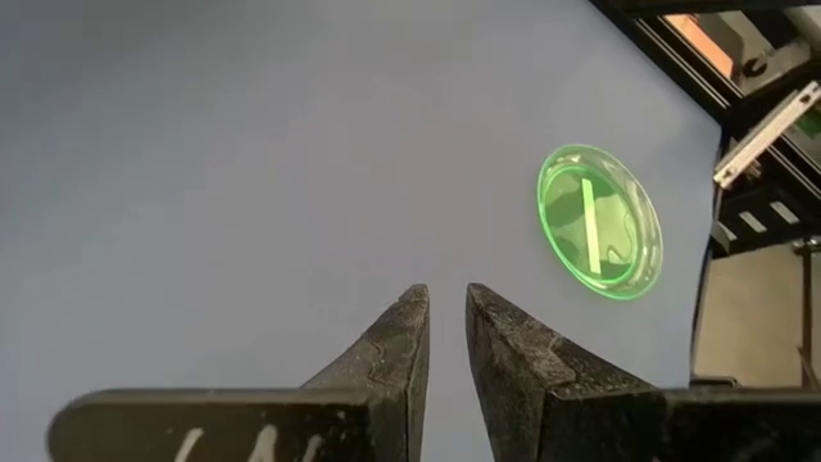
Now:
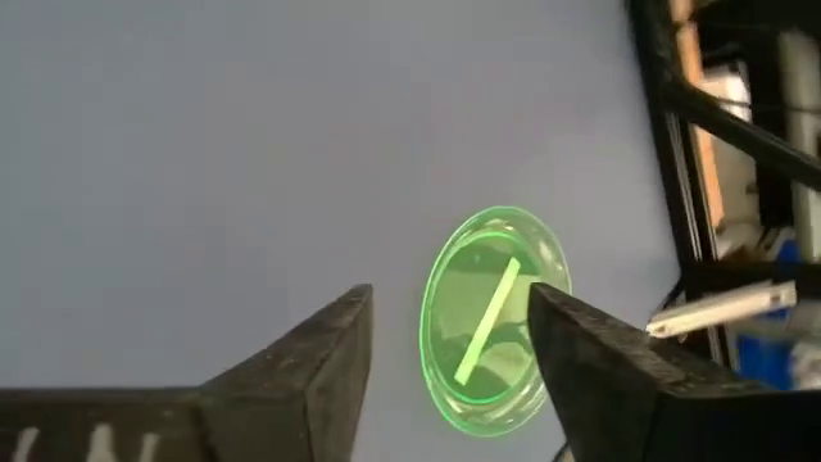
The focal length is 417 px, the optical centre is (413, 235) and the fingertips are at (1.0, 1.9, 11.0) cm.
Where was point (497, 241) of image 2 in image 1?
[567, 173]
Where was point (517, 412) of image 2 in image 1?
[649, 268]
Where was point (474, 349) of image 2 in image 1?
[593, 248]
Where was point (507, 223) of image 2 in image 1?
[569, 158]
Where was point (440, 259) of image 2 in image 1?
[539, 199]
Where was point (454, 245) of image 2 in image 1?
[543, 187]
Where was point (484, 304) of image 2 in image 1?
[582, 216]
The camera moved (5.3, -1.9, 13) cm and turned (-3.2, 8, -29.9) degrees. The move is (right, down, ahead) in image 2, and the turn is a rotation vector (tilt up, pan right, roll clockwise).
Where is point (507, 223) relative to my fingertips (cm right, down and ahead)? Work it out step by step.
In image 1: (569, 158)
Lens distortion: small, but the point shifts too little to triangulate reliably
Estimated depth ≈ 30.1 cm
Right of the camera = (x − centre x) × depth ÷ focal length = (507 − 413) × 30.1 ÷ 417 = 6.8 cm
Down from the camera = (y − centre y) × depth ÷ focal length = (223 − 235) × 30.1 ÷ 417 = -0.9 cm
From the fingertips = (right, down, depth) − fingertips = (6.8, -0.9, 30.1) − (1.0, 1.9, 11.0) = (5.8, -2.8, 19.1) cm
Between the fingers? no
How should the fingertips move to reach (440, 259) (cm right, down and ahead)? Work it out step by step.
In image 1: (539, 199)
Lens distortion: small
Without the rotation = (539, 199) rotated by (3.2, -8, 29.9) degrees = (487, 229)
Parallax in x = 487 − 440 = 47 px
Pixels from centre = 487 − 413 = 74 px
Depth = (focal length × move right − pixels from centre × move ahead) ÷ parallax = (417 × 5.3 − 74 × 13) ÷ 47 = (2210.1 − 962) ÷ 47 = 1248.1 ÷ 47 = 26.6 cm
Right of the camera = (x − centre x) × depth ÷ focal length = (440 − 413) × 26.6 ÷ 417 = 1.7 cm
Down from the camera = (y − centre y) × depth ÷ focal length = (259 − 235) × 26.6 ÷ 417 = 1.5 cm
From the fingertips = (right, down, depth) − fingertips = (1.7, 1.5, 26.6) − (1.0, 1.9, 11.0) = (0.7, -0.4, 15.6) cm
Between the fingers? no
